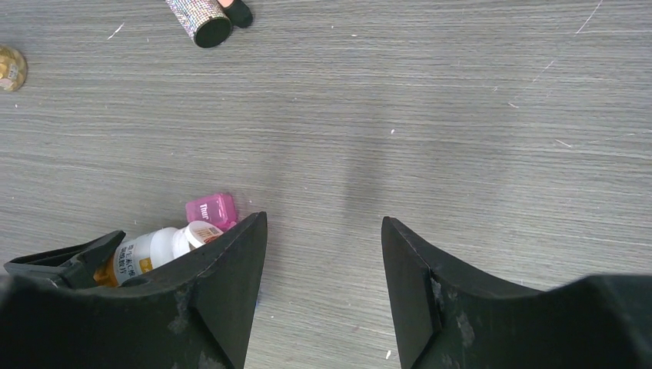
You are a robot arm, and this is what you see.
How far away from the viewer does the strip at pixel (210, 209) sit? 301mm
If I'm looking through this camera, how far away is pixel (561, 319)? 40mm
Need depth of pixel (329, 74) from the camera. 296mm
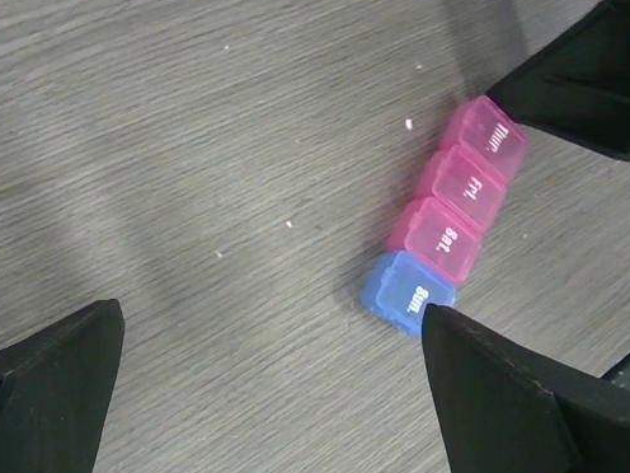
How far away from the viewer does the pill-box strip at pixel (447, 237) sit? 257mm
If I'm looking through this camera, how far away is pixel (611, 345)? 348mm
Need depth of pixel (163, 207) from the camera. 216mm
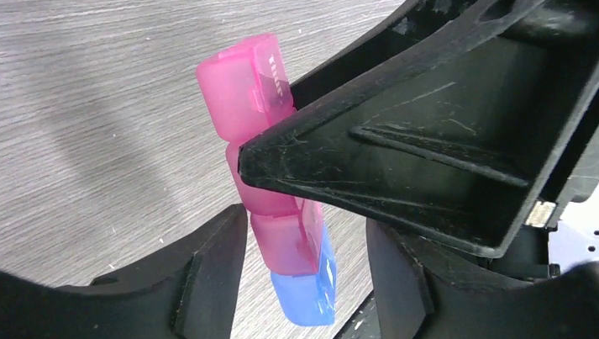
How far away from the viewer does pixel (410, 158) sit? 104mm
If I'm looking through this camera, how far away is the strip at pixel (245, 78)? 109mm
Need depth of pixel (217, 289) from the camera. 103mm
